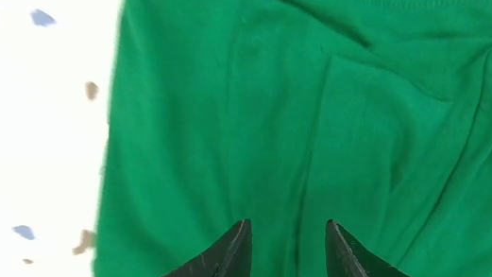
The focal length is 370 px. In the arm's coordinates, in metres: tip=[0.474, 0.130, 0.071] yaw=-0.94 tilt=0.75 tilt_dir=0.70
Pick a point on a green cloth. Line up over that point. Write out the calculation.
Green cloth: pixel (389, 95)
Going straight down, the gripper lands at: (294, 206)
Error right in the picture ~ 0.047 m
Error up in the picture ~ 0.057 m
Picture right, in the arm's axes = (cos(yaw), sin(yaw)) = (cos(-0.94), sin(-0.94)) = (0.590, -0.808)
Picture up, in the arm's axes = (-sin(yaw), cos(yaw)) = (0.808, 0.590)
Move = error right * picture right + error up * picture up = 0.047 * (0.590, -0.808) + 0.057 * (0.808, 0.590) = (0.074, -0.004) m
Goal = tip + move = (0.474, 0.130) + (0.074, -0.004) = (0.548, 0.126) m
Distance to move = sqrt(0.074**2 + (-0.004)**2) = 0.074 m
Lined up to begin with (within 0.02 m)? 0.074 >= 0.02, so no
